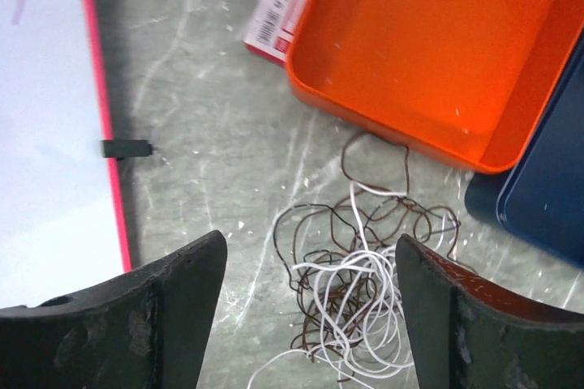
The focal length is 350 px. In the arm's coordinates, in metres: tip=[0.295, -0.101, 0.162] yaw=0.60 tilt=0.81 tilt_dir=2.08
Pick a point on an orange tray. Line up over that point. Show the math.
Orange tray: pixel (433, 70)
Where the gripper would land: (302, 202)
Gap right in the picture ≈ 0.111 m
Gap up in the picture ≈ 0.112 m
Picture right, in the arm's axes = (cos(yaw), sin(yaw)) = (cos(0.60), sin(0.60)) = (0.825, 0.565)
Picture up, in the arm's axes = (-sin(yaw), cos(yaw)) = (-0.565, 0.825)
Move = gap right * picture right + gap up * picture up = 0.111 * (0.825, 0.565) + 0.112 * (-0.565, 0.825) = (0.028, 0.155) m
Target = tip + move = (0.295, -0.101) + (0.028, 0.155) = (0.323, 0.054) m
Distance to move = sqrt(0.028^2 + 0.155^2) = 0.158 m
Lined up to begin with (within 0.02 m)? 0.158 >= 0.02, so no
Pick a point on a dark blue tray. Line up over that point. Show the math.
Dark blue tray: pixel (581, 200)
Where the gripper would land: (302, 202)
Gap right in the picture ≈ 0.257 m
Gap up in the picture ≈ 0.001 m
Picture right, in the arm's axes = (cos(yaw), sin(yaw)) = (cos(0.60), sin(0.60)) = (0.825, 0.565)
Picture up, in the arm's axes = (-sin(yaw), cos(yaw)) = (-0.565, 0.825)
Move = gap right * picture right + gap up * picture up = 0.257 * (0.825, 0.565) + 0.001 * (-0.565, 0.825) = (0.211, 0.146) m
Target = tip + move = (0.295, -0.101) + (0.211, 0.146) = (0.506, 0.045) m
Distance to move = sqrt(0.211^2 + 0.146^2) = 0.257 m
Lined up to begin with (within 0.02 m)? 0.257 >= 0.02, so no
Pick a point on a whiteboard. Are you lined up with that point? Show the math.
Whiteboard: pixel (53, 241)
Where the gripper would land: (302, 202)
Gap right in the picture ≈ -0.178 m
Gap up in the picture ≈ -0.025 m
Picture right, in the arm's axes = (cos(yaw), sin(yaw)) = (cos(0.60), sin(0.60)) = (0.825, 0.565)
Picture up, in the arm's axes = (-sin(yaw), cos(yaw)) = (-0.565, 0.825)
Move = gap right * picture right + gap up * picture up = -0.178 * (0.825, 0.565) + (-0.025) * (-0.565, 0.825) = (-0.133, -0.121) m
Target = tip + move = (0.295, -0.101) + (-0.133, -0.121) = (0.162, -0.222) m
Distance to move = sqrt((-0.133)^2 + (-0.121)^2) = 0.180 m
Lined up (within 0.02 m)? 0.180 >= 0.02, so no
